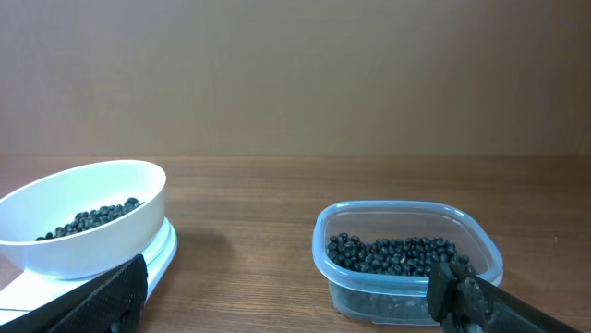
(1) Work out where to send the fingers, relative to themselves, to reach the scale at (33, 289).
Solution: The scale at (33, 289) is 264 mm to the left, 169 mm down and 149 mm forward.
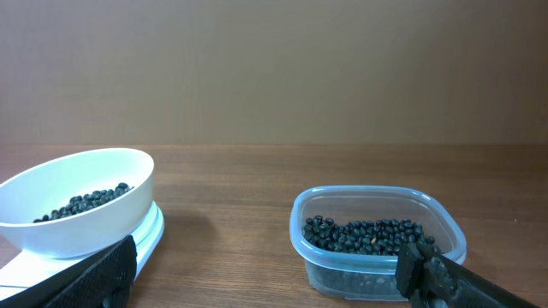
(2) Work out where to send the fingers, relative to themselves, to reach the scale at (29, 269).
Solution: The scale at (29, 269) is 265 mm to the left, 169 mm down and 148 mm forward.
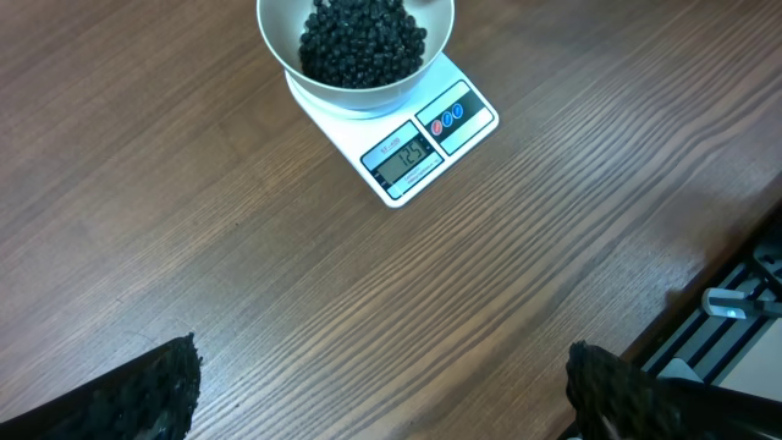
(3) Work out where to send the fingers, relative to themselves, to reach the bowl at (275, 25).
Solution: The bowl at (275, 25) is 104 mm to the left, 74 mm up and 320 mm forward.
